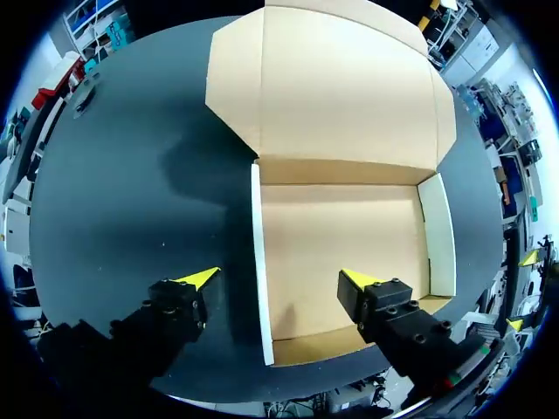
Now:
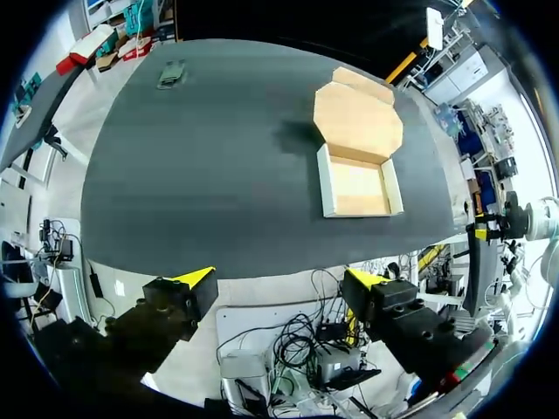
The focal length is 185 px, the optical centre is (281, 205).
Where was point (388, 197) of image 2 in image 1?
[429, 257]
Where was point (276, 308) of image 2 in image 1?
hidden
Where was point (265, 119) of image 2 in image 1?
[155, 129]
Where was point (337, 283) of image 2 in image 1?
hidden
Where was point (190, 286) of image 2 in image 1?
on the gripper
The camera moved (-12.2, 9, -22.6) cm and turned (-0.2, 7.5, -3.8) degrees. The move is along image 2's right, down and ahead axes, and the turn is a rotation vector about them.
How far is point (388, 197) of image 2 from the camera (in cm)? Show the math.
Match in image 1: (429, 257)
Lens distortion: too large to triangulate
Estimated depth ≈ 40.2 cm
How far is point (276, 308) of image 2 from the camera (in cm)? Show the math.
Match in image 1: hidden, so can't triangulate
Estimated depth ≈ 89.8 cm
